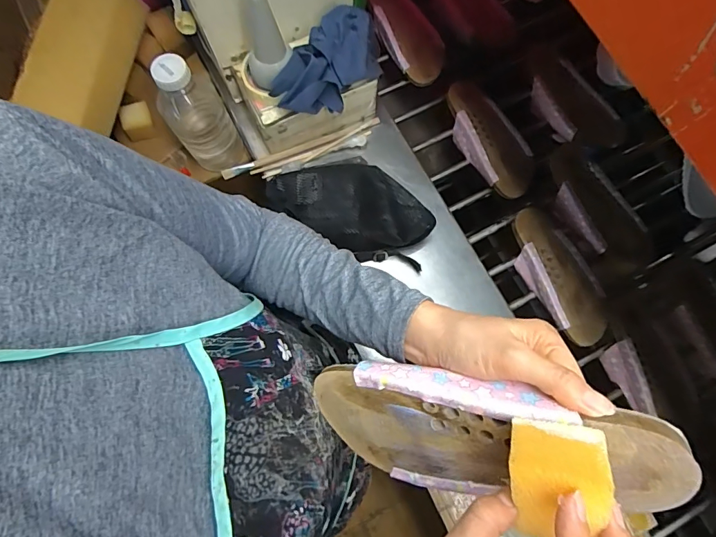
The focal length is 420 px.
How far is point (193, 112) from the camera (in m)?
0.64
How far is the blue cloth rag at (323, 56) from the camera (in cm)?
61.1
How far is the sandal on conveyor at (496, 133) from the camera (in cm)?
73.2
